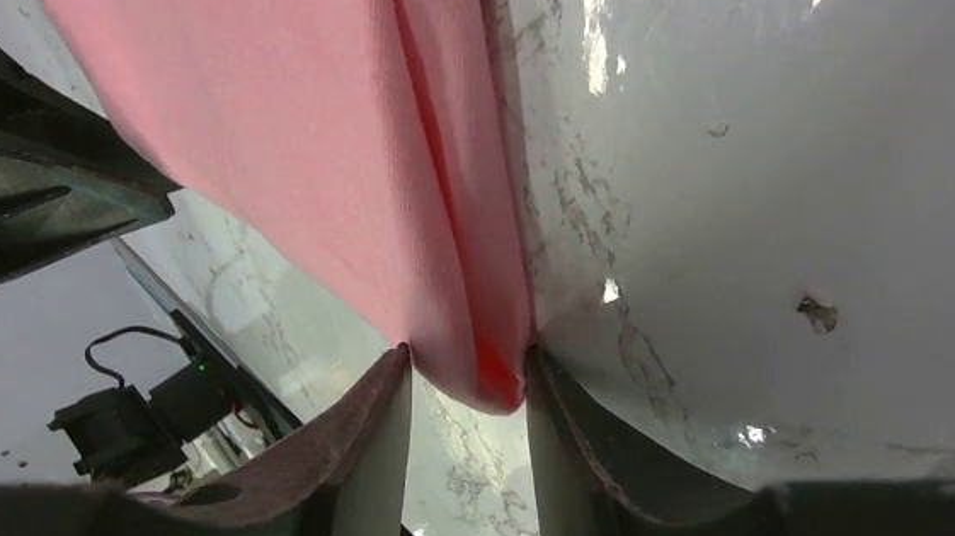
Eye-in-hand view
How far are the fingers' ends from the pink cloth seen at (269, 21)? 8.2 centimeters
